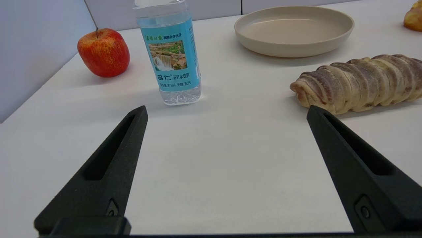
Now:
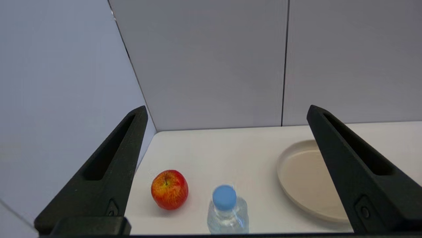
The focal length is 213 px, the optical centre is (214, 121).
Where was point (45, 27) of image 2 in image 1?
out of view
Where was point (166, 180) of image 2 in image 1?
[98, 34]
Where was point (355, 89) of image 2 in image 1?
out of view
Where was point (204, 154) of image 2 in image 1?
hidden
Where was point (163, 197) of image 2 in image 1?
[92, 48]
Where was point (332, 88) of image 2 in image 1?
out of view
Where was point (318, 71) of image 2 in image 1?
out of view
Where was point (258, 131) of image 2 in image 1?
[217, 19]
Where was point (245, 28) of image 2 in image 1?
out of view
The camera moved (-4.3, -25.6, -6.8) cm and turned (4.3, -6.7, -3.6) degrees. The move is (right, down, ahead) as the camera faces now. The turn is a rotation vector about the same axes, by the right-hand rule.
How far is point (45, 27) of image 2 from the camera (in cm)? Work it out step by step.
Match in image 1: out of view, so can't triangulate
Depth by eye ≈ 35.1 cm
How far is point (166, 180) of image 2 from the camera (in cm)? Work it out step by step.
Match in image 1: (98, 34)
Lens distortion: small
With the camera's turn undone = (98, 34) rotated by (-4.3, 6.7, 3.6) degrees = (136, 50)
Disparity in y = 50 − 180 = -130 px
Pixels from centre = 50 − 121 = -71 px
Depth = (focal length × move down − pixels from centre × move ahead) ÷ disparity = (213 × (-25.6) − (-71) × (-6.8)) ÷ (-130) = (-5452.8 − 482.8) ÷ (-130) = -5935.6 ÷ (-130) = 45.7 cm
